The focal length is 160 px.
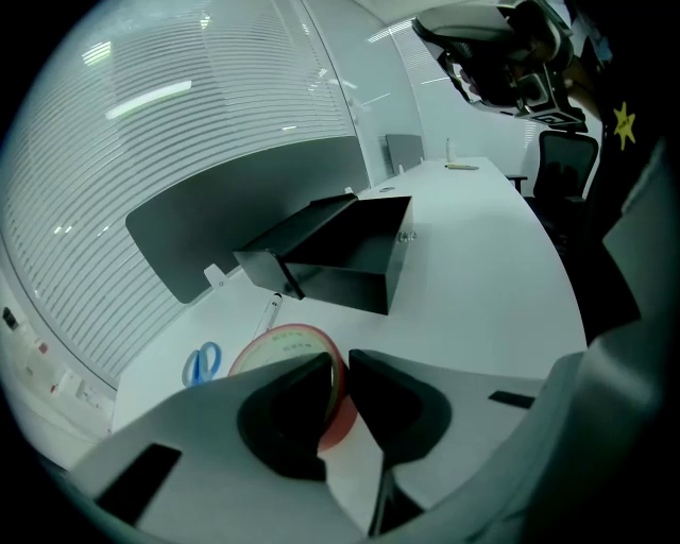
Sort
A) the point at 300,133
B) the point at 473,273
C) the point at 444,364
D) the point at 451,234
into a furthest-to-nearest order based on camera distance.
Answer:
the point at 300,133 > the point at 451,234 > the point at 473,273 > the point at 444,364

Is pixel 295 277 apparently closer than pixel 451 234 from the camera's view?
Yes

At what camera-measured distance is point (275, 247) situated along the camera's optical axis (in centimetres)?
21.3

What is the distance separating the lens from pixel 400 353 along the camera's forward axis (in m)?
0.122

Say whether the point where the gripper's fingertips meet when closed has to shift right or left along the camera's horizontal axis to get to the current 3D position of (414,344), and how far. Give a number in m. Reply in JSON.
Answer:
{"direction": "right", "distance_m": 0.059}

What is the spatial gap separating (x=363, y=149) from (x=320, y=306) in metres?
0.715

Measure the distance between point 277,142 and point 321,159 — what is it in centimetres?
14.3

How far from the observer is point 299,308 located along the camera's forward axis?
201mm

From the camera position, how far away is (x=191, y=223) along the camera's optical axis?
25.4 cm

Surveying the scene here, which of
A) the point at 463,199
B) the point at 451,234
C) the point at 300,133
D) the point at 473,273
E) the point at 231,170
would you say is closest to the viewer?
the point at 473,273

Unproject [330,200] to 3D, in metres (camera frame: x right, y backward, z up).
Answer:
(-0.015, -0.345, 0.159)

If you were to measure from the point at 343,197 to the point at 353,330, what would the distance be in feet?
0.915

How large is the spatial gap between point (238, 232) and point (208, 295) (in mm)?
162

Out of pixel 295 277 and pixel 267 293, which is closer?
pixel 295 277

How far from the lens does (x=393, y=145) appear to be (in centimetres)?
73.7

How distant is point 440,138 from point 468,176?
1.060 meters

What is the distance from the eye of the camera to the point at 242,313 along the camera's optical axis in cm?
22.4

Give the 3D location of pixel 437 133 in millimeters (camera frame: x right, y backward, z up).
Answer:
(901, -1044, 1241)

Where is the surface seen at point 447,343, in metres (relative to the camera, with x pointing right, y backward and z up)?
(0.093, -0.113, -0.062)

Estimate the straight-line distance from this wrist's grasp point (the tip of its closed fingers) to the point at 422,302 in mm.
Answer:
94

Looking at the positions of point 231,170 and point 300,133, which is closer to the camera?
point 231,170

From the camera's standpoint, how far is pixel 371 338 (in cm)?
14.1

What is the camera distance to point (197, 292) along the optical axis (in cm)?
28.8

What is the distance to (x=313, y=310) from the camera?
0.625 ft

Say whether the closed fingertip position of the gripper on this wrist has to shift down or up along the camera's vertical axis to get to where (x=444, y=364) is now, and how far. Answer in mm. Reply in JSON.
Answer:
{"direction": "down", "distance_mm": 21}

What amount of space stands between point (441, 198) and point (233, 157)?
0.548 metres

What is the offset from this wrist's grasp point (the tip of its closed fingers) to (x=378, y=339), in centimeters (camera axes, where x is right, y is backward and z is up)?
(3.0, -2.8, -1.0)
